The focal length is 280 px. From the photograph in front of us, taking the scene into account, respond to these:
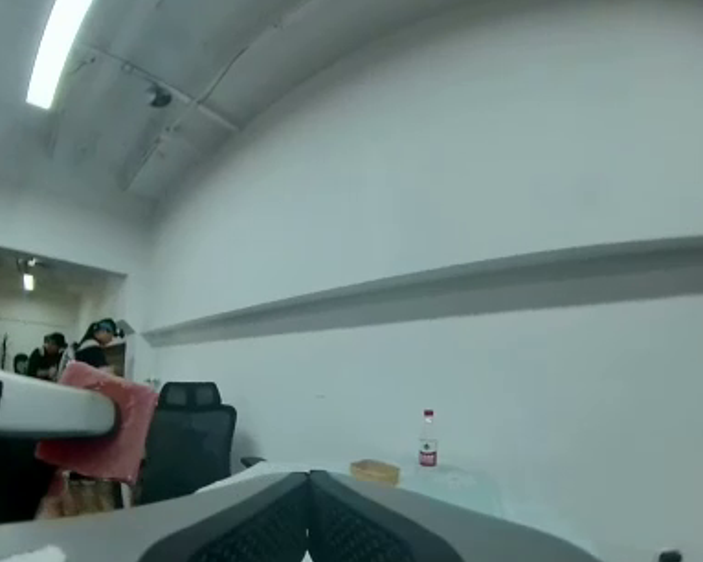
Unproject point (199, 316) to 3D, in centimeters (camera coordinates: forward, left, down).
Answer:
(185.1, 112.2, 23.3)

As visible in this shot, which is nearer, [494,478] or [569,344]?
[494,478]

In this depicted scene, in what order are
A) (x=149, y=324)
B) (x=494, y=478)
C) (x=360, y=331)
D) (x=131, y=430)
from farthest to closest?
1. (x=149, y=324)
2. (x=360, y=331)
3. (x=494, y=478)
4. (x=131, y=430)

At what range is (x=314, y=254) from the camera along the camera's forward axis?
55.59 inches

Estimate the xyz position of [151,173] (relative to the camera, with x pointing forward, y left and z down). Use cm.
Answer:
(264.6, 217.1, -131.5)

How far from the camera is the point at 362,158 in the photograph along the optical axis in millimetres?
1428

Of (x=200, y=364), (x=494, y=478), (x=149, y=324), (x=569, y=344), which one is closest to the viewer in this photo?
(x=494, y=478)

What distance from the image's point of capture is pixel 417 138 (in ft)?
4.231

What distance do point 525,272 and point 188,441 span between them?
1.835 m

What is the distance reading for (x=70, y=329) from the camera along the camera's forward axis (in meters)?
3.713

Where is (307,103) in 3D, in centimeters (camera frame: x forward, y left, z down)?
(184.0, 27.2, -125.0)

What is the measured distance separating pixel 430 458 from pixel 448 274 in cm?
71.2

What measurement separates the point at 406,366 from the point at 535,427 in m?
0.569

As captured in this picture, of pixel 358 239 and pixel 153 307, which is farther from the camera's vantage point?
pixel 153 307

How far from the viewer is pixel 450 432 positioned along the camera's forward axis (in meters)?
0.990

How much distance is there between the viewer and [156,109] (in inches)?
81.42

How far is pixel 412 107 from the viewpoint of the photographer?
1.363 m

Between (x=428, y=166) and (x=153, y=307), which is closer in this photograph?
(x=428, y=166)

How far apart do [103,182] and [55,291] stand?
10.127 feet

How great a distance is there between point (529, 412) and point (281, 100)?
8.295 feet

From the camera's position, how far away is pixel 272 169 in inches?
71.94

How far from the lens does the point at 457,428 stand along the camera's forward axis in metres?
0.983

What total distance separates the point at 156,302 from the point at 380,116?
8.268ft
